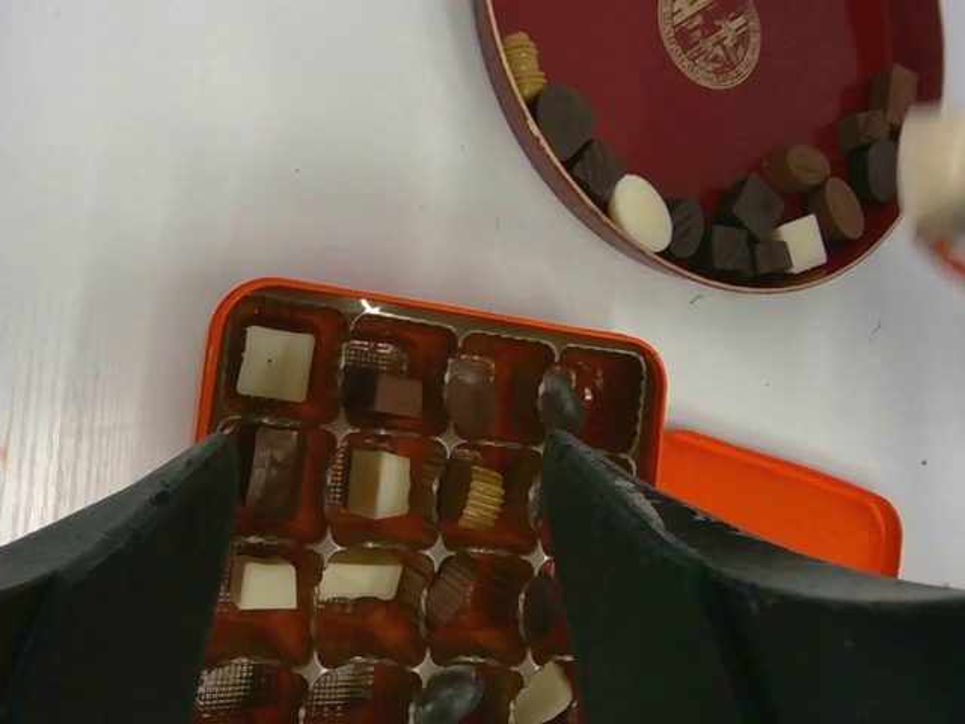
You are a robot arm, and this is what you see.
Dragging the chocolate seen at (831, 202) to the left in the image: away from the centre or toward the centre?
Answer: toward the centre
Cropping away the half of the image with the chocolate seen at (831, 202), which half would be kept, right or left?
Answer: left
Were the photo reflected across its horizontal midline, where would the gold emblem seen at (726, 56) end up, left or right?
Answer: right
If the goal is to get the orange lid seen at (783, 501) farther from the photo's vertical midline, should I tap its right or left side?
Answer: left
